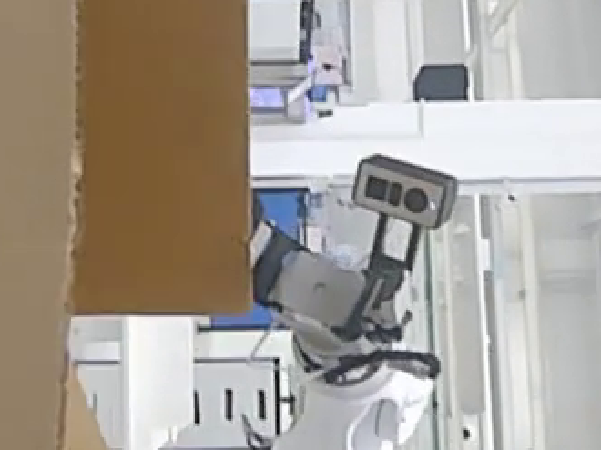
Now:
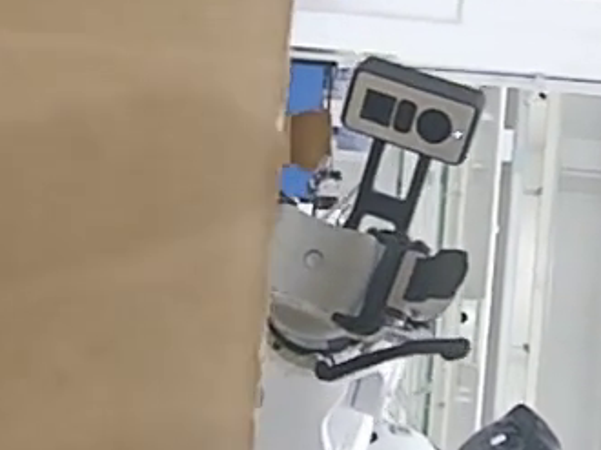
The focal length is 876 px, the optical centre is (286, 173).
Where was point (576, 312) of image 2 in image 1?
[577, 416]
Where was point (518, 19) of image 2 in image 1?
[479, 127]
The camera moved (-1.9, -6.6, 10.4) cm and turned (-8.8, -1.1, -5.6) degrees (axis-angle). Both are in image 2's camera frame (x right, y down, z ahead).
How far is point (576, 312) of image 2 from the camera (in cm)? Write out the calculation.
In image 1: (577, 416)
Lens distortion: small
Corrected for the turn = (577, 416) rotated by (8.8, 1.1, 5.6) degrees = (568, 304)
Shift in x = 568 - 576 = -8 px, too small to triangulate
Depth by eye: about 654.7 cm
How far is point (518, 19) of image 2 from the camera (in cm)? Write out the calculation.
In image 1: (479, 127)
Lens distortion: small
Corrected for the turn = (479, 127) rotated by (8.8, 1.1, 5.6) degrees = (511, 10)
Shift in y = 10 - 19 = -9 px, too small to triangulate
Depth by eye: about 569.4 cm
